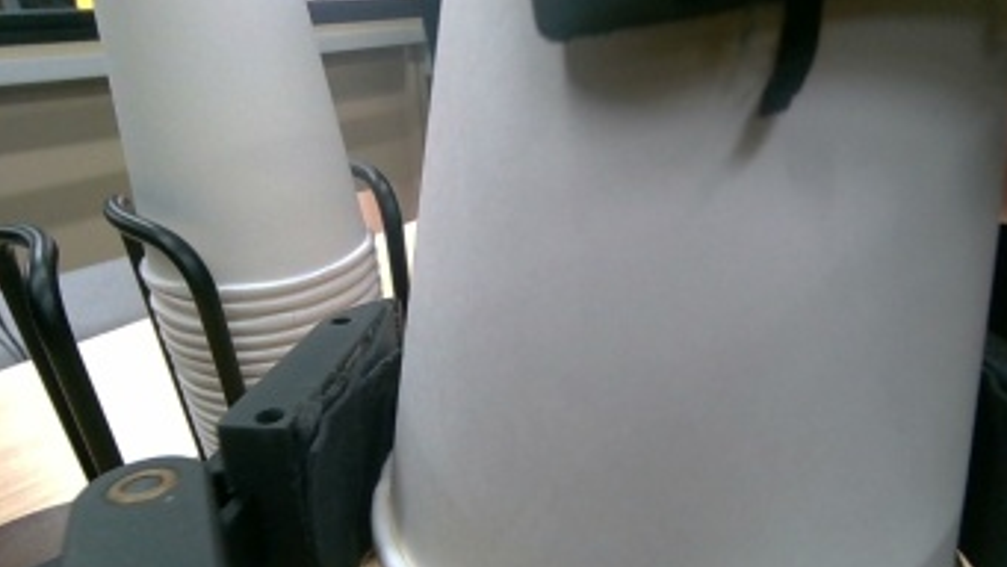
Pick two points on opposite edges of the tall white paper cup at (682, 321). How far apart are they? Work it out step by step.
Actual size ≈ 5.7 cm
Opposite edges: (414, 298), (982, 348)
Size in pixels = √((982 − 414)² + (348 − 298)²) = 570 px
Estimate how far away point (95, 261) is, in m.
1.275
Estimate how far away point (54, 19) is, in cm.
103.1
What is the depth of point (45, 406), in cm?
32.7
